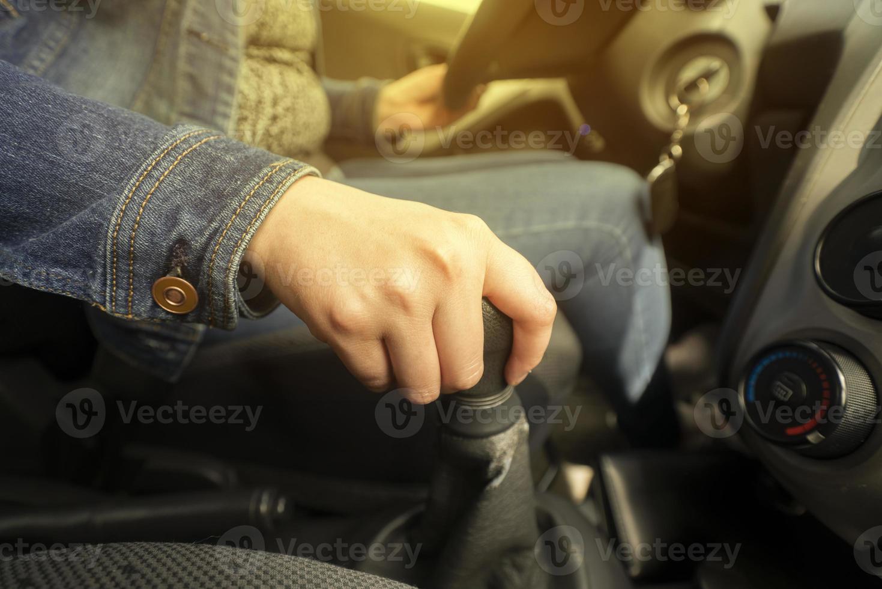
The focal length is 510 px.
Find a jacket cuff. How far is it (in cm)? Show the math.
Position in the image: (192, 228)
Opposite edges: (134, 318), (244, 145)
Apparent size = sqrt((244 - 134)**2 + (318 - 145)**2) = 205 px
Real size ~ 10.5 cm
Depth = focal length * real size / apparent size = 510 * 10.5 / 205 = 26.1 cm
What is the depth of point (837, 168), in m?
0.382
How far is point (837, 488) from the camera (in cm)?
32.9
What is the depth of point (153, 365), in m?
0.389
